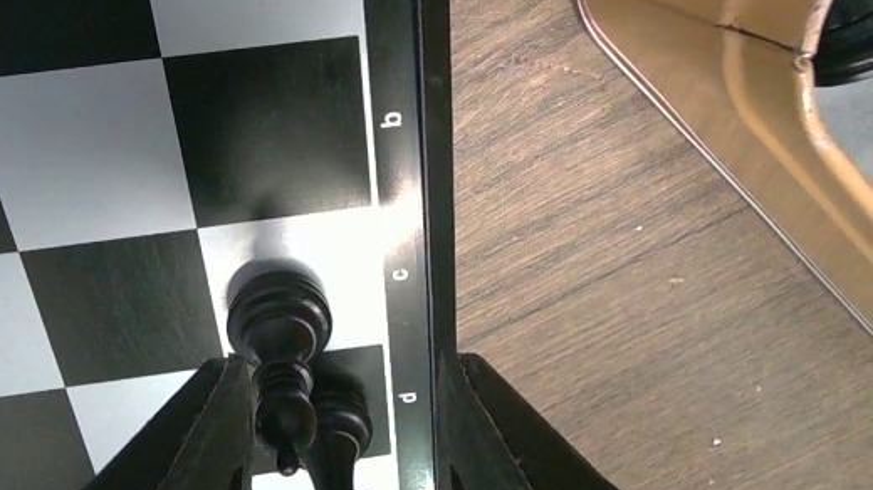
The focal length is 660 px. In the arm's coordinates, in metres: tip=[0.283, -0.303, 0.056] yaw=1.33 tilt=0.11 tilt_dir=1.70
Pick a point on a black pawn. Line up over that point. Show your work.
Black pawn: at (277, 316)
Going straight down, the gripper lands at: (329, 273)
Offset right in the image ≈ -0.009 m
Offset up in the image ≈ -0.003 m
Image right, in the arm's axes = (cos(yaw), sin(yaw)) = (cos(1.33), sin(1.33)) = (0.238, 0.971)
Image up, in the arm's axes = (-sin(yaw), cos(yaw)) = (-0.971, 0.238)
Move = offset right × image right + offset up × image up = -0.009 × (0.238, 0.971) + (-0.003) × (-0.971, 0.238) = (0.001, -0.009) m
New position = tip + move = (0.283, -0.303) + (0.001, -0.009) = (0.284, -0.312) m
Length of the move = √(0.001² + (-0.009)²) = 0.009 m
Already lined up (within 0.02 m)? 0.009 < 0.02, so yes
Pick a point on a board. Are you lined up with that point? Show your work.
Board: at (109, 71)
Going straight down, the gripper lands at: (329, 273)
Offset right in the image ≈ -0.034 m
Offset up in the image ≈ 0.041 m
Image right, in the arm's axes = (cos(yaw), sin(yaw)) = (cos(1.33), sin(1.33)) = (0.238, 0.971)
Image up, in the arm's axes = (-sin(yaw), cos(yaw)) = (-0.971, 0.238)
Move = offset right × image right + offset up × image up = -0.034 × (0.238, 0.971) + 0.041 × (-0.971, 0.238) = (-0.048, -0.023) m
New position = tip + move = (0.283, -0.303) + (-0.048, -0.023) = (0.235, -0.326) m
Length of the move = √((-0.048)² + (-0.023)²) = 0.053 m
Lined up (within 0.02 m)? 0.053 ≥ 0.02, so no
